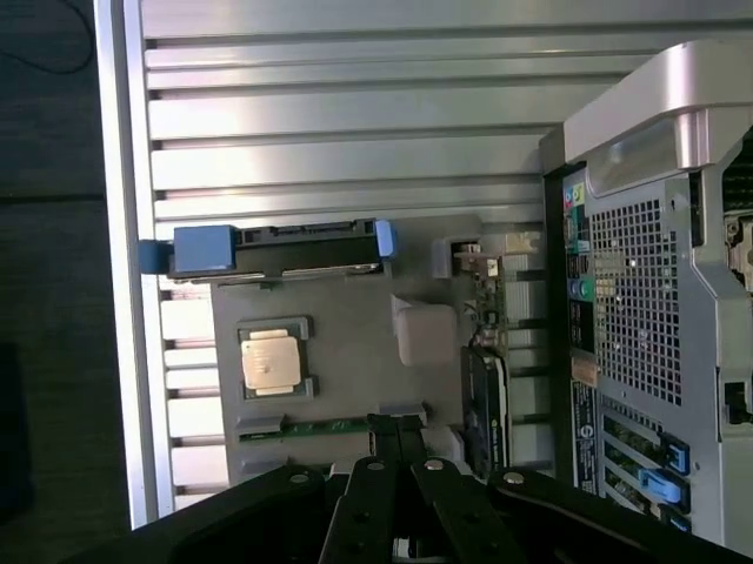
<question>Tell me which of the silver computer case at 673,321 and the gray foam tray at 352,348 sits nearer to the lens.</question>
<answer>The silver computer case</answer>
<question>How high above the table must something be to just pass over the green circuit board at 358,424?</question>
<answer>1.4 inches</answer>
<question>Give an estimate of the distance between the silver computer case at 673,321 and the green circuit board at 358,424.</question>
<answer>8.9 inches</answer>
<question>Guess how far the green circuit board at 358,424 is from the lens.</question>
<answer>14.1 inches</answer>
